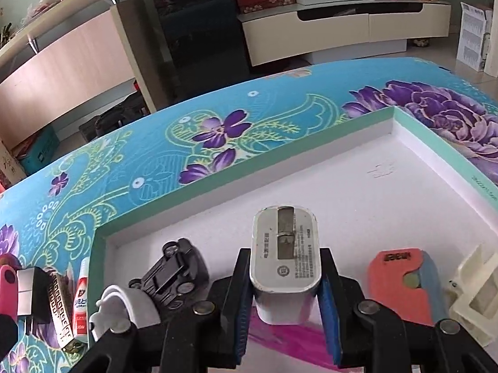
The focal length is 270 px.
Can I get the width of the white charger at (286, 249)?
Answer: 2.7 centimeters.
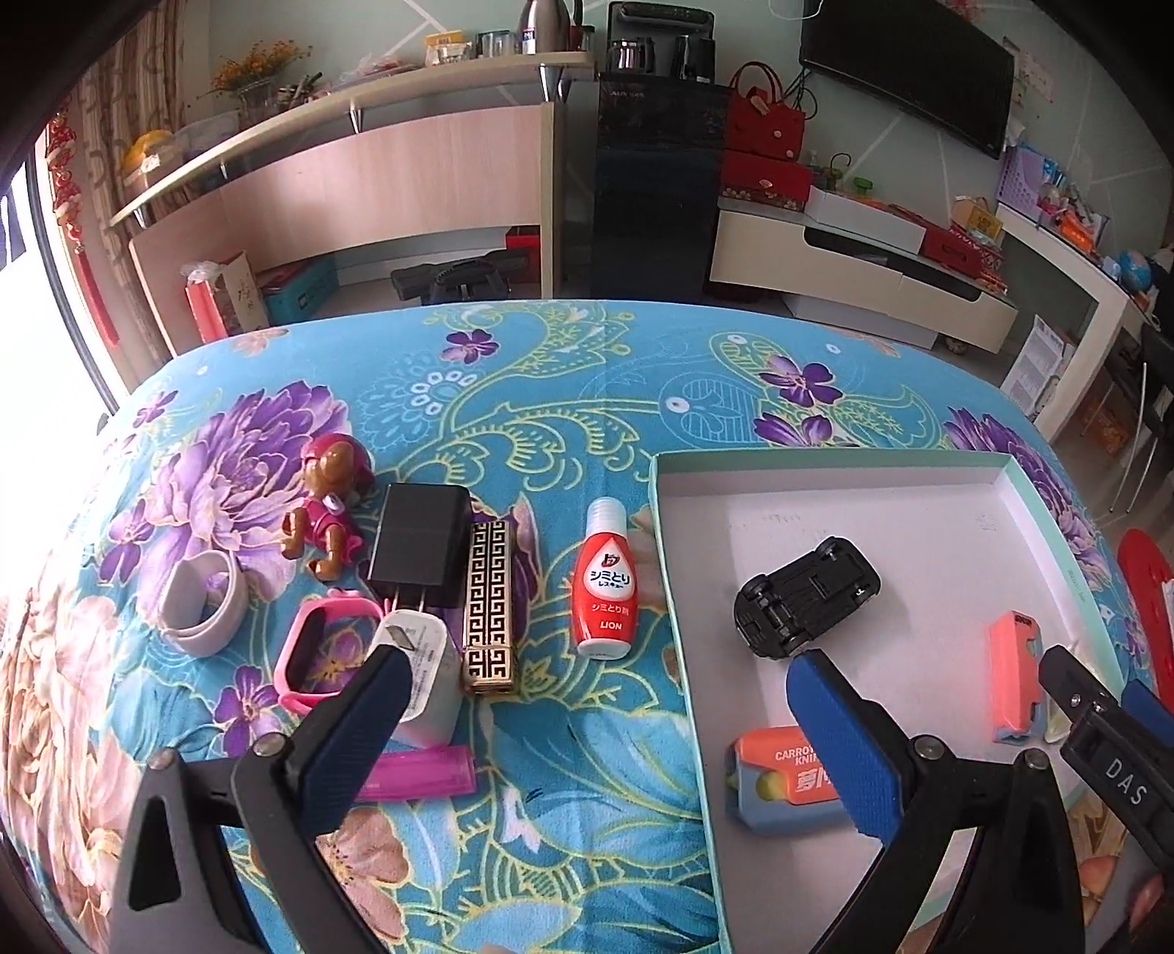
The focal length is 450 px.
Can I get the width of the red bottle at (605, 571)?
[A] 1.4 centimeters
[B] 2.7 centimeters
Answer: [B] 2.7 centimeters
